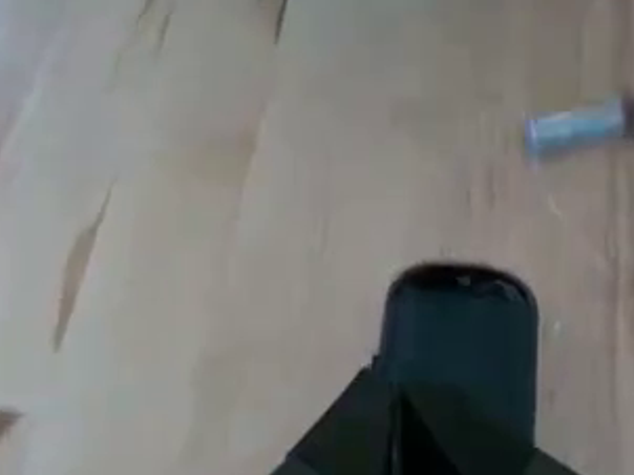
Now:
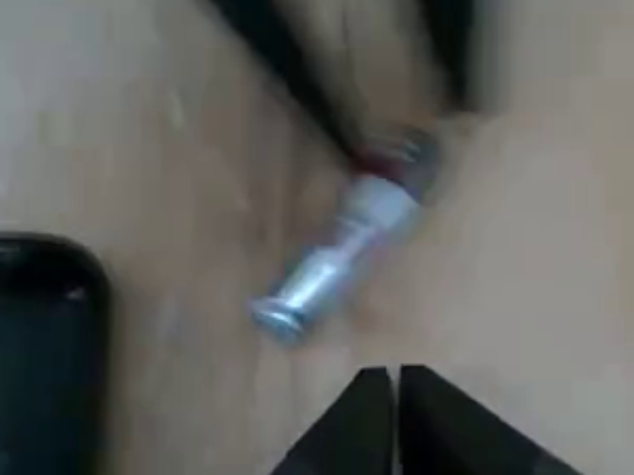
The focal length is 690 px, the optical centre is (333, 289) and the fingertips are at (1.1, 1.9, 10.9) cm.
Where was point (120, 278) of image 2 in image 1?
[538, 300]
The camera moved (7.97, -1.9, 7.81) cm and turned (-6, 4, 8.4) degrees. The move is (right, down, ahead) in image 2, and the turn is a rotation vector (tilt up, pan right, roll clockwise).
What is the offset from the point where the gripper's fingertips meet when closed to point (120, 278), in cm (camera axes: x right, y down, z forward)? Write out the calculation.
Same point in image 1: (538, 300)
Lens distortion: small
Without the rotation = (538, 300) rotated by (6, -4, -8.4) degrees = (482, 202)
Shift in x = 482 − 120 = 362 px
Pixels from centre = 482 − 333 = 149 px
Depth = (focal length × move right − pixels from centre × move ahead) ÷ shift = (690 × 7.97 − 149 × 7.81) ÷ 362 = (5499.3 − 1163.69) ÷ 362 = 4335.61 ÷ 362 = 12.0 cm
Right of the camera = (x − centre x) × depth ÷ focal length = (120 − 333) × 12.0 ÷ 690 = -3.7 cm
Down from the camera = (y − centre y) × depth ÷ focal length = (278 − 289) × 12.0 ÷ 690 = -0.2 cm
Offset = (right, down, depth) − fingertips = (-3.7, -0.2, 12.0) − (1.1, 1.9, 10.9) = (-4.8, -2.1, 1.1) cm
Between the fingers? no
